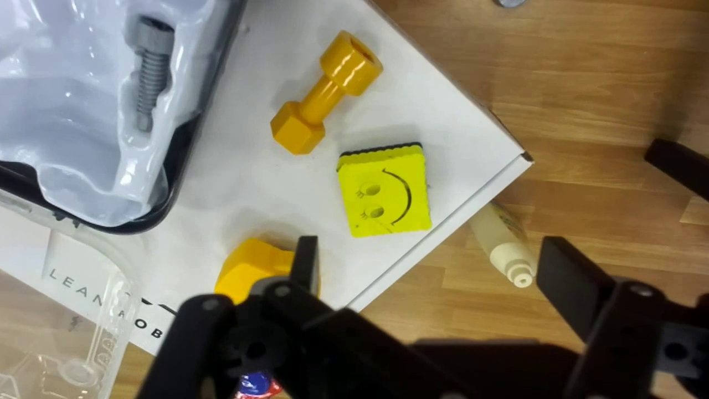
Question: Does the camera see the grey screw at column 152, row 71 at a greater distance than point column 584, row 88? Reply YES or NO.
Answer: NO

